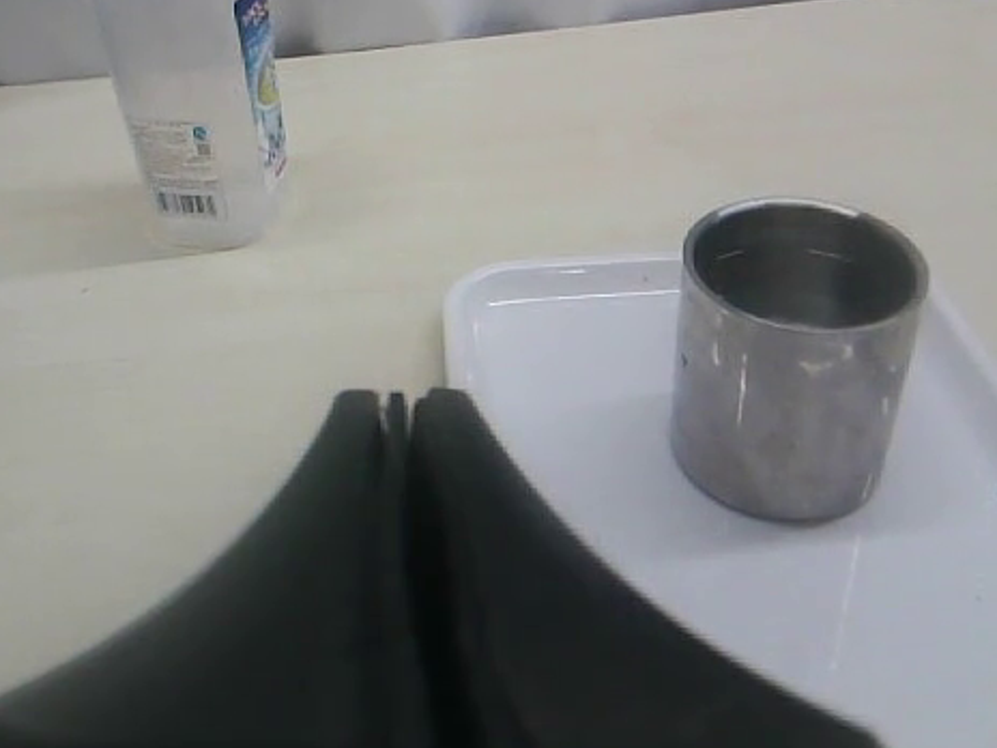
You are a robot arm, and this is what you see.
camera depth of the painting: Not in this picture.
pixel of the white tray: (937, 628)
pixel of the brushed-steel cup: (798, 357)
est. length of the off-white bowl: No off-white bowl in this image.
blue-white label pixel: (258, 65)
